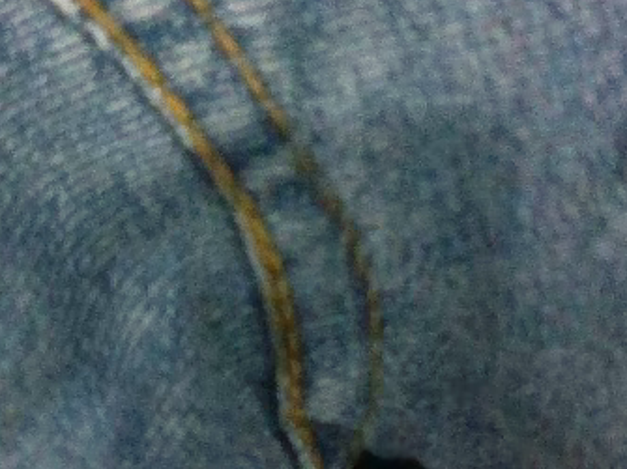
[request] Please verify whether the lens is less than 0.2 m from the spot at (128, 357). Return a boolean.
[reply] true
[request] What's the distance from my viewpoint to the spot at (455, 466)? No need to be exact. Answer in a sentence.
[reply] Seen from the camera, the spot at (455, 466) lies at a depth of 0.12 m.
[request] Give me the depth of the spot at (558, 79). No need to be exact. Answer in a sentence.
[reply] Looking through the camera, the spot at (558, 79) is about 0.11 m away.
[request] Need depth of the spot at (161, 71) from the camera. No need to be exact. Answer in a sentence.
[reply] From where the picture was taken, the spot at (161, 71) is about 0.10 m away.
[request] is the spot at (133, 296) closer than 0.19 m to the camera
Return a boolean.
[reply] true
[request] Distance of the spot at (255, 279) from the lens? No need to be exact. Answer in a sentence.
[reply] Measured from the camera, the spot at (255, 279) is 0.11 m away.
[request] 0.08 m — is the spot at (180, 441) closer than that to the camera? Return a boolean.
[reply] false
